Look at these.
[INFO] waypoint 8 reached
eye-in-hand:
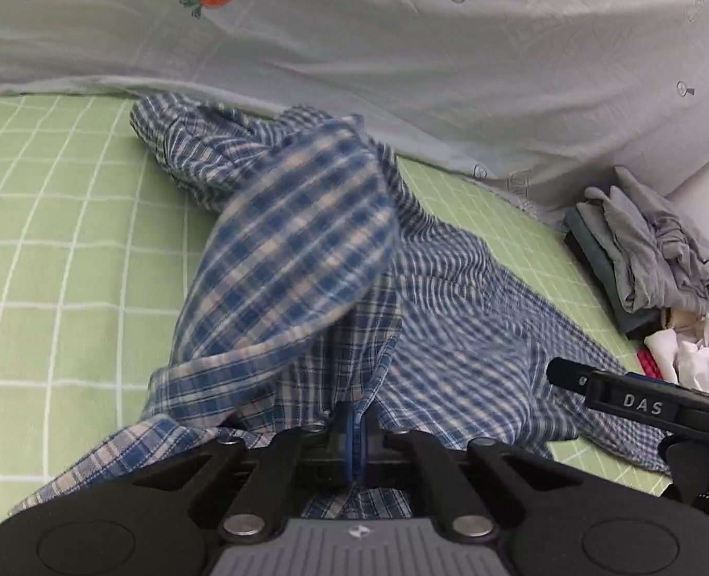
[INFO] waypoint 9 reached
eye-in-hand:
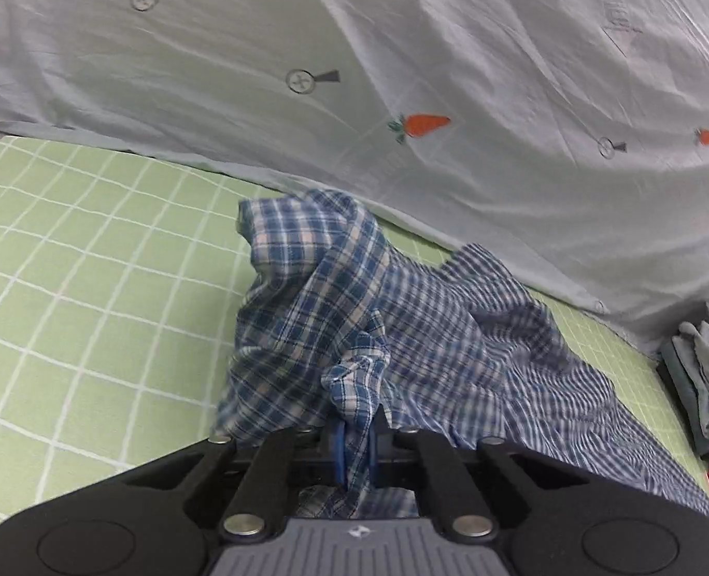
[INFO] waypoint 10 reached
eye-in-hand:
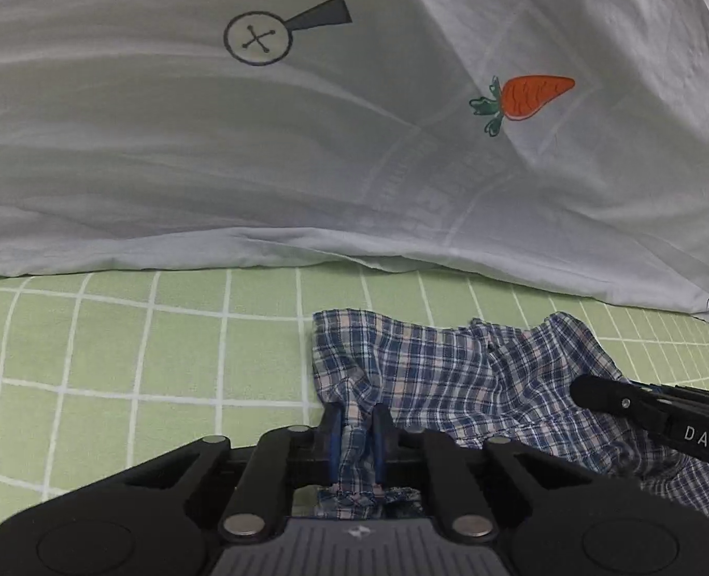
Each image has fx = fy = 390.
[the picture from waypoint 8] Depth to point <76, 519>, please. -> around 4.8 cm
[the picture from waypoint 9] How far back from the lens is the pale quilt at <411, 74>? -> around 34.9 cm
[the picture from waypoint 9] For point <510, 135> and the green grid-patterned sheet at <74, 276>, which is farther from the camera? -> point <510, 135>
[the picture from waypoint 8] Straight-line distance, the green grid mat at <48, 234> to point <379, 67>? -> around 39.1 cm
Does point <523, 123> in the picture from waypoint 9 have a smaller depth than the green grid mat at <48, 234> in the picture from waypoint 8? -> no
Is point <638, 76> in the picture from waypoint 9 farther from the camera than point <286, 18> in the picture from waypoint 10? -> yes
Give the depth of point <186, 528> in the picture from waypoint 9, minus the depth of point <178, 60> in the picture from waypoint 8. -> -26.9 cm
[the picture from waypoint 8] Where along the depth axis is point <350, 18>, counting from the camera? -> around 34.8 cm
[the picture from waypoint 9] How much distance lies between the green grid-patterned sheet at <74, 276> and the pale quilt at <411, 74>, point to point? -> around 34.9 cm
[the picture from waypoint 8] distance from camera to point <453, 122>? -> around 49.2 cm
